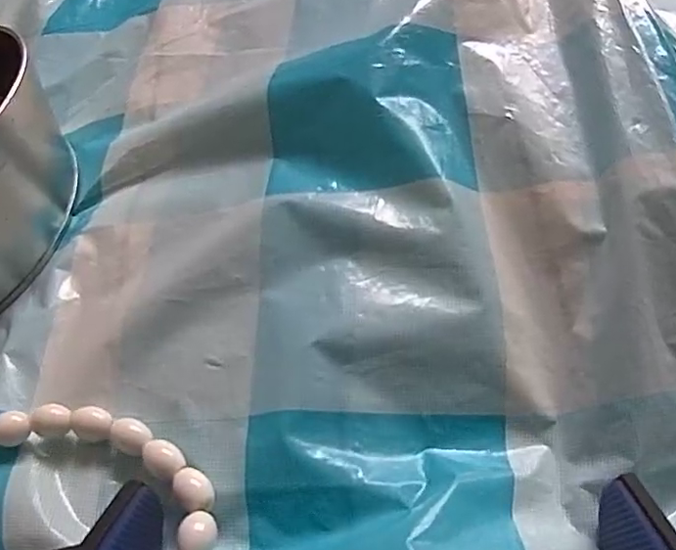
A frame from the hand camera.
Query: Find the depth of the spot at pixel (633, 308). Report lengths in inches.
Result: 4.7in.
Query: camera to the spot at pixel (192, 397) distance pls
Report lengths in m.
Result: 0.126m.
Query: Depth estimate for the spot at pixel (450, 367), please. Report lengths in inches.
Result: 4.9in.
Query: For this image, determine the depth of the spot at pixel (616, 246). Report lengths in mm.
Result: 127mm.
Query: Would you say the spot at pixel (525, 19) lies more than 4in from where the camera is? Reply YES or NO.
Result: YES.
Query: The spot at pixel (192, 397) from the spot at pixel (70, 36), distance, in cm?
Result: 17.7cm.
